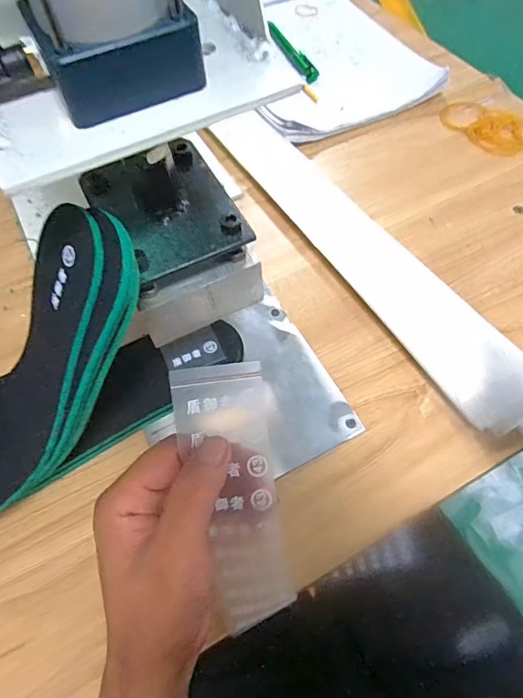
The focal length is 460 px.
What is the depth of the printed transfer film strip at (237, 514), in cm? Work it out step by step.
Opposite edges: (215, 366), (253, 627)
Real size across the view: about 12.8 cm
Size in the image = sqrt((253 - 215)^2 + (627 - 366)^2) = 264 px
Distance = focal length * real size / size in the image = 460 * 12.8 / 264 = 22.3 cm
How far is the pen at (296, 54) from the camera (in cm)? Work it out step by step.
Opposite edges: (268, 24), (316, 80)
Real size across the view: about 9.0 cm
Size in the image = sqrt((316 - 268)^2 + (80 - 24)^2) = 74 px
Distance = focal length * real size / size in the image = 460 * 9.0 / 74 = 55.9 cm
